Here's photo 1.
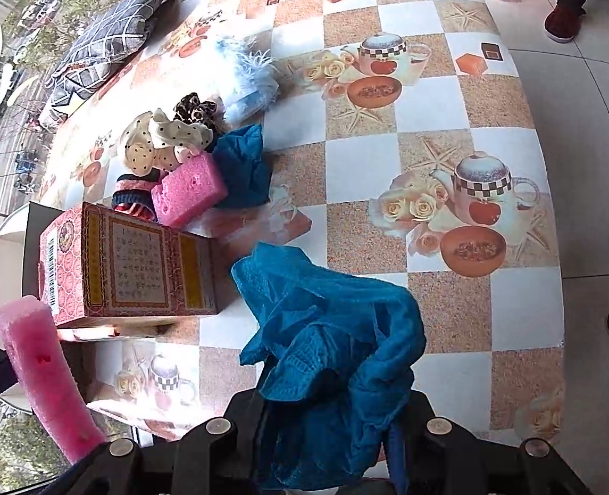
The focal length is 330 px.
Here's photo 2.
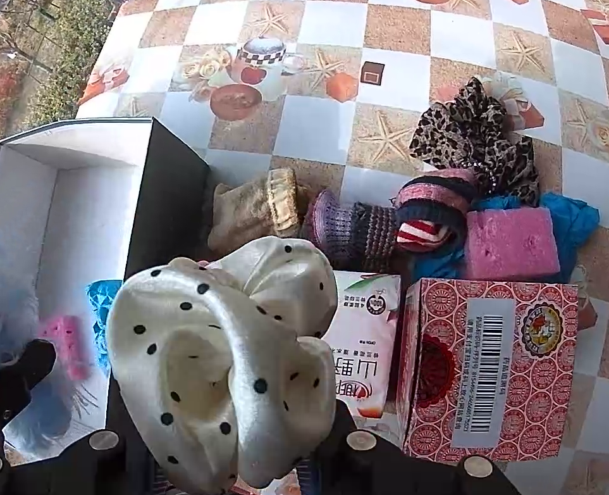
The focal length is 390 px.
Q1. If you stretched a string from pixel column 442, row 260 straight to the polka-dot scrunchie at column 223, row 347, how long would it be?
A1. Just about 22.6 cm.

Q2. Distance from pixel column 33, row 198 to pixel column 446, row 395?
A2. Somewhere around 42.5 cm.

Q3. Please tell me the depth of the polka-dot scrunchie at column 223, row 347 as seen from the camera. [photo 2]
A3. The camera is 7.7 cm from the polka-dot scrunchie at column 223, row 347.

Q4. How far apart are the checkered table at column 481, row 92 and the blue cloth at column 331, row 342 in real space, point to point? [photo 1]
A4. About 28.1 cm.

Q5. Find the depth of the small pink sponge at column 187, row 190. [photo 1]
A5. Maybe 27.7 cm.

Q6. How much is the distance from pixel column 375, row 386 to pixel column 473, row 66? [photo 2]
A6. approx 29.3 cm

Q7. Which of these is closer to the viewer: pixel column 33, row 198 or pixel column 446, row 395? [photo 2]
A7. I'd say pixel column 446, row 395.

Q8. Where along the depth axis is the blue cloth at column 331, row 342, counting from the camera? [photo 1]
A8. The depth is 8.8 cm.

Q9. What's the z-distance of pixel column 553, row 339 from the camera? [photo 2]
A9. The depth is 13.8 cm.

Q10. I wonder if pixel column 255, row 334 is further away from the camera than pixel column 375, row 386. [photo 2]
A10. no

